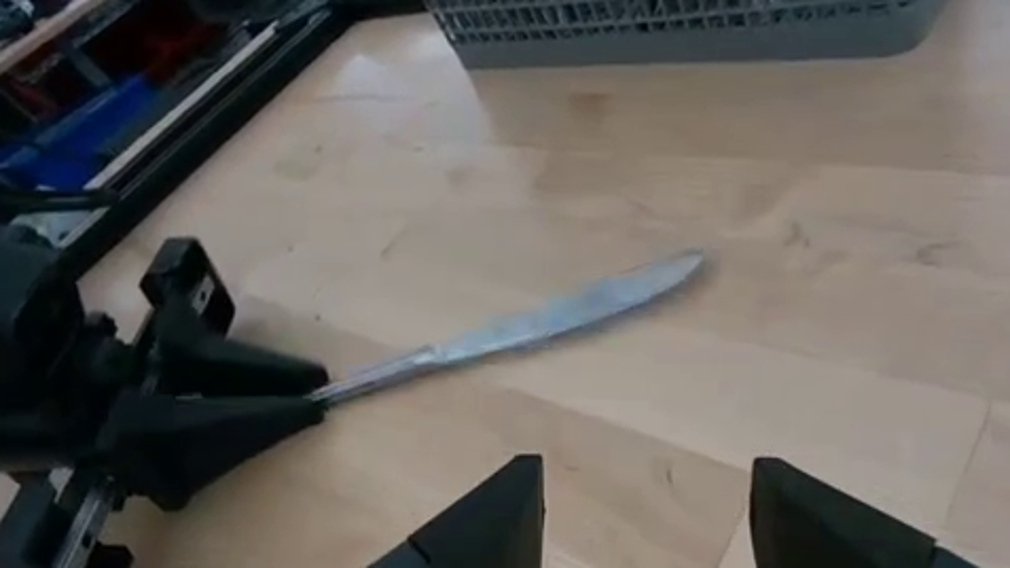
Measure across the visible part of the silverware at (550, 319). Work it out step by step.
True span ~ 18.4 cm
Edges: (324, 404), (701, 264)
Span in pixels = sqrt((701 - 324)**2 + (404 - 264)**2) = 402 px
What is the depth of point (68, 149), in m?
2.23
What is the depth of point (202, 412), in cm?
29.1
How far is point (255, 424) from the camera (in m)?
0.30
